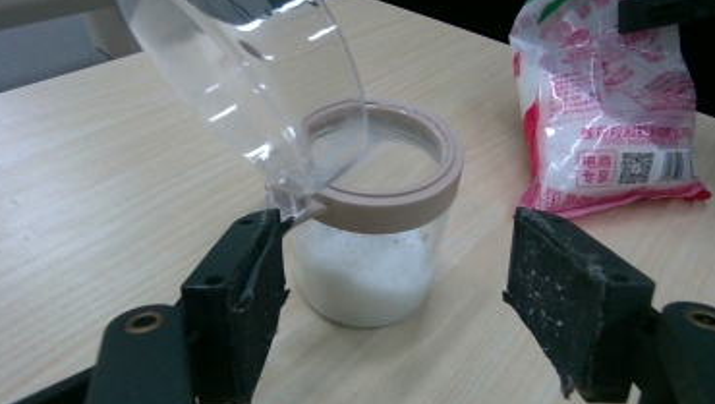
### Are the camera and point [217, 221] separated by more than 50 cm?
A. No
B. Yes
A

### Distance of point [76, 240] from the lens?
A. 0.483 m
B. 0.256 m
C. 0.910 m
B

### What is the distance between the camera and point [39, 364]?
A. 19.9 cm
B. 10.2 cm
A

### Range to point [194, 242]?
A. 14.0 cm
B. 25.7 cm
B

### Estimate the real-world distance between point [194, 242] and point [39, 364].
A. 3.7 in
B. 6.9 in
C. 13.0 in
A

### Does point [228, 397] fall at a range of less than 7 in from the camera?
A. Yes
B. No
A

